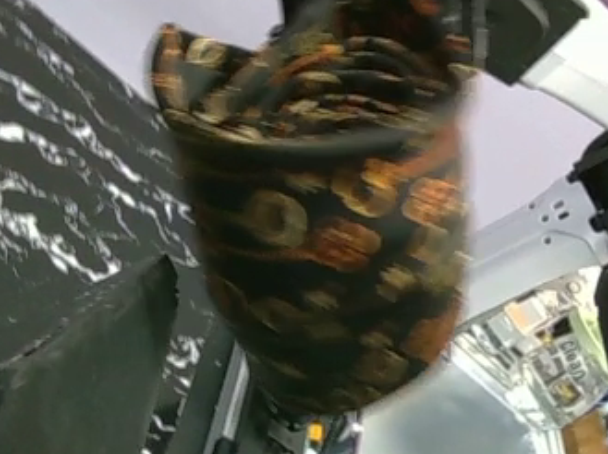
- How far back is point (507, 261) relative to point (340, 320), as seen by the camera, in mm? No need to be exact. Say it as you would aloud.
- four hundred nine millimetres
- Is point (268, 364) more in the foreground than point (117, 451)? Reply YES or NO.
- NO
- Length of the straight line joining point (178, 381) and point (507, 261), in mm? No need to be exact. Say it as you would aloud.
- two hundred eighty-five millimetres
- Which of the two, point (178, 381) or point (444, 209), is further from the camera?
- point (178, 381)
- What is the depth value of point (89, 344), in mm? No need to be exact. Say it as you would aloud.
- one hundred eleven millimetres
